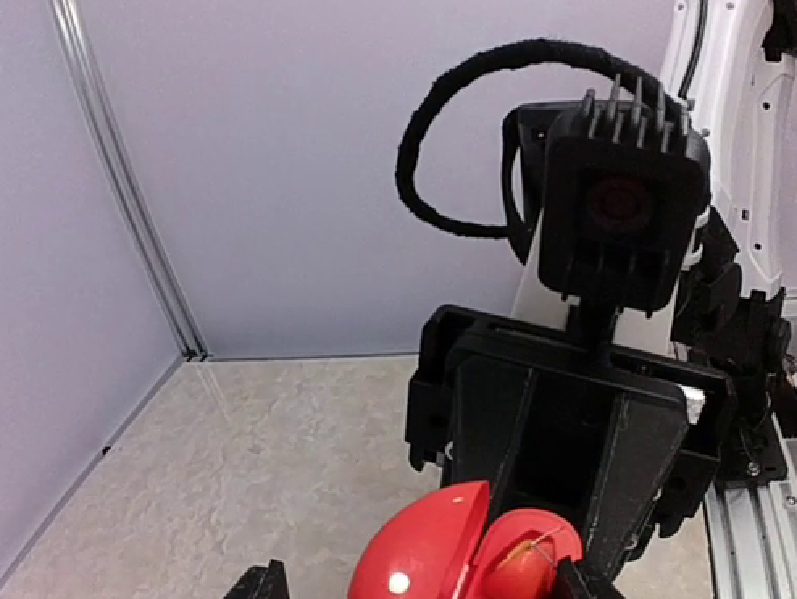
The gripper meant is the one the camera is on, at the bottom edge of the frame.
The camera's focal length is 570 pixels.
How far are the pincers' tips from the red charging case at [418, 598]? Approximately 10 millimetres.
